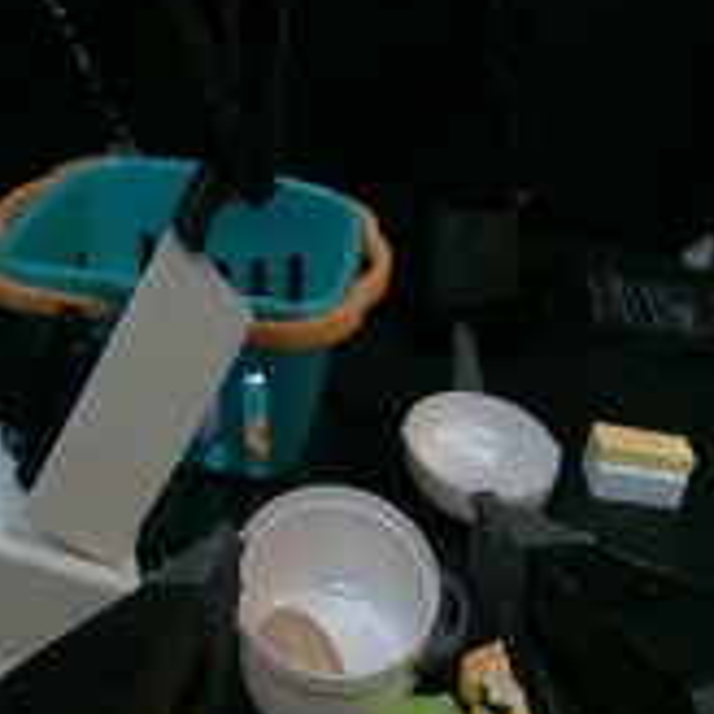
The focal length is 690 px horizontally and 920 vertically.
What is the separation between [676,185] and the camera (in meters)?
0.966

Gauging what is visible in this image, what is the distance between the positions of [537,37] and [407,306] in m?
0.379

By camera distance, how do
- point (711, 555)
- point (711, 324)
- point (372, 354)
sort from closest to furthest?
point (711, 555)
point (372, 354)
point (711, 324)

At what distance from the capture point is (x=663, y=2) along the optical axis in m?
0.889

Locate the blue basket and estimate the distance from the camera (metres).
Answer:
(280, 389), 0.486 metres

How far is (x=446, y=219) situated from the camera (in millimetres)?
737

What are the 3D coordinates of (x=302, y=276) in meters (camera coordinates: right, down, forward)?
(-0.050, -0.054, 0.628)

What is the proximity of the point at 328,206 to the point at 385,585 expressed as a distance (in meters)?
0.270

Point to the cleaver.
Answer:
(145, 402)

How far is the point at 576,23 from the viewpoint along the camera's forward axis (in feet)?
3.003

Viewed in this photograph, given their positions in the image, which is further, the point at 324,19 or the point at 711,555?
the point at 324,19

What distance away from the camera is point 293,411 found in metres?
0.505

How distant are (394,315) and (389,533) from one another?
33.6 centimetres

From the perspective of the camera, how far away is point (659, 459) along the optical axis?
1.812 feet

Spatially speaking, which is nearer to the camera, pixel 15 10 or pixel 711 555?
pixel 711 555

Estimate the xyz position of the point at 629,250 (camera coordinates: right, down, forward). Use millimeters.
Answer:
(394, -115, 1005)

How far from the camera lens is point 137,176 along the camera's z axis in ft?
2.025

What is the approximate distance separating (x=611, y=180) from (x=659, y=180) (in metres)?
0.064

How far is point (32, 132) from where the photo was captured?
29.22 inches

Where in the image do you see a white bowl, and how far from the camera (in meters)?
(341, 594), 0.445 meters
